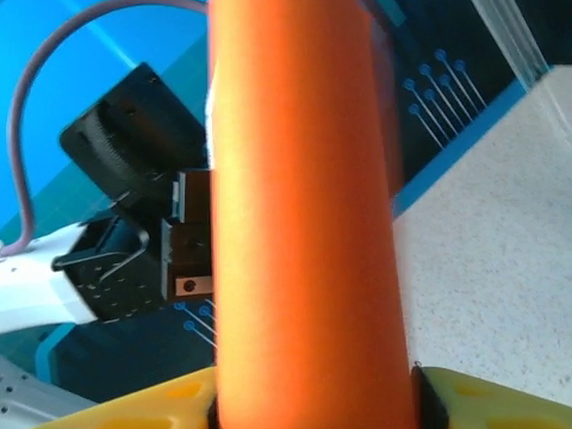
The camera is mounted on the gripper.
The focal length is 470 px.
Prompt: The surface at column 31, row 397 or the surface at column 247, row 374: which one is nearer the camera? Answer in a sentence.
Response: The surface at column 247, row 374 is nearer the lens.

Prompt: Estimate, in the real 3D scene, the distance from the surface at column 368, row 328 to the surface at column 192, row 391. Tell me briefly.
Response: 32 millimeters or so.

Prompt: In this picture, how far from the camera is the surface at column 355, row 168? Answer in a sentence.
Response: The camera is 78 millimeters from the surface at column 355, row 168.

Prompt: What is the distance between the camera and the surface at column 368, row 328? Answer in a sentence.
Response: I'd estimate 72 millimeters.

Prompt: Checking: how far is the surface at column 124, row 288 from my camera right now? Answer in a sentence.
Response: The depth is 315 millimeters.

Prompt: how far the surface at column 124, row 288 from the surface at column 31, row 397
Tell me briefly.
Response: Roughly 222 millimeters in a straight line.

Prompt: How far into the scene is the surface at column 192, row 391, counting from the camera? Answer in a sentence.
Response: That's 80 millimeters.

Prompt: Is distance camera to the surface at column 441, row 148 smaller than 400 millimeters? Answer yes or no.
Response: No

